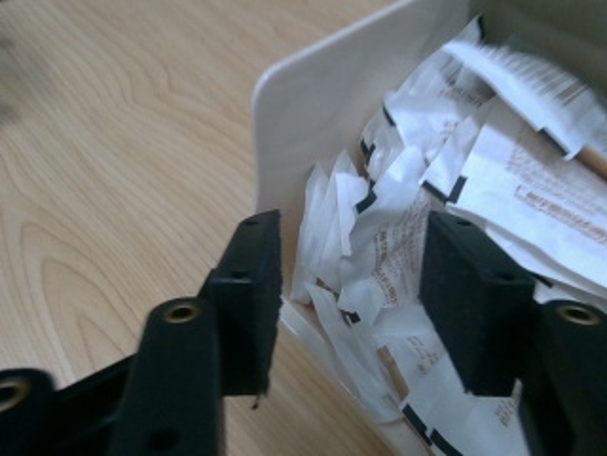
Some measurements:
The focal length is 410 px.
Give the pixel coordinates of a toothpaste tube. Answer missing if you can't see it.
missing

So which is further, the point at (x=78, y=282) or the point at (x=67, y=175)?
The point at (x=67, y=175)

The point at (x=101, y=399) and the packets at pixel (x=518, y=179): how much farther off is the second one? No need to be exact. Answer missing if you can't see it.
0.06 m

